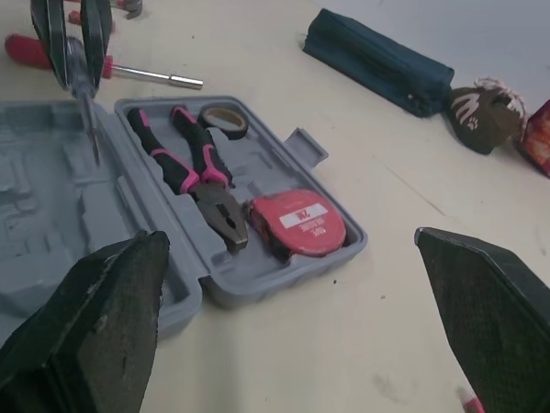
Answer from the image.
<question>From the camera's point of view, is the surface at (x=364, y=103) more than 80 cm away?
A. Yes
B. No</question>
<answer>B.</answer>
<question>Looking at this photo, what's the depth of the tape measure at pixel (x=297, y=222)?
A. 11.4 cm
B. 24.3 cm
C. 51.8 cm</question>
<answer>B.</answer>
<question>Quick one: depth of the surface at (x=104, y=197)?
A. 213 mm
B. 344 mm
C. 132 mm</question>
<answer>A.</answer>
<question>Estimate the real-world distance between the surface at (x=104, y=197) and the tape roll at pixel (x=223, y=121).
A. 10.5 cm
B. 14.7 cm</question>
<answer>B.</answer>
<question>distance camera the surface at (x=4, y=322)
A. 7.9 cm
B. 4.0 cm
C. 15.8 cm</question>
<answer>C.</answer>
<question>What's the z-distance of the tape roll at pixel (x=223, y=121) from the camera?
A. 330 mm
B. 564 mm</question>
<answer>A.</answer>
